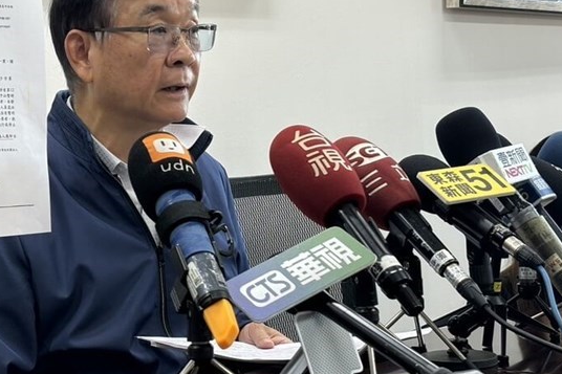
- Estimate the distance from the camera to the red microphone at 337,202. (in inches) Say it as you would aloud.
- Forty-six inches
- Can you tell how far the man's glasses at 170,36 is from the camera in inches? Say it as you would aloud.
- Fifty-nine inches
- How far does the camera sit from the microphone at 312,297 in inches? Say it as you would aloud.
- Forty-one inches
- Can you tell me which is farther away, the point at 167,149 or the point at 73,61?
- The point at 73,61
- How far does the camera sit from the point at 267,297 in inches? Say it as you would aloud.
- Forty inches
